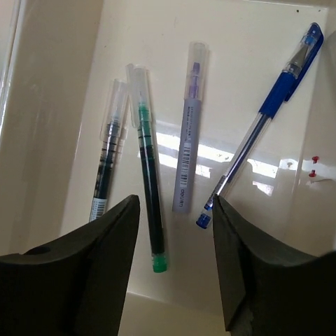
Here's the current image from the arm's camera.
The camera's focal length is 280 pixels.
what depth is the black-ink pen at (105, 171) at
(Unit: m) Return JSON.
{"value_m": 0.196}

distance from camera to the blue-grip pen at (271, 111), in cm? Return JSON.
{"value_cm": 17.2}

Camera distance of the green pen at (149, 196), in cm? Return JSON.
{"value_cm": 18.9}

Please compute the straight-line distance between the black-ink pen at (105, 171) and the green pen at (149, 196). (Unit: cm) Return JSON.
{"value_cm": 3.6}

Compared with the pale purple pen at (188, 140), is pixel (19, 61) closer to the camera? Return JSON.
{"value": true}

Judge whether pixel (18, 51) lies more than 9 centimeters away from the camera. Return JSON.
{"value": true}

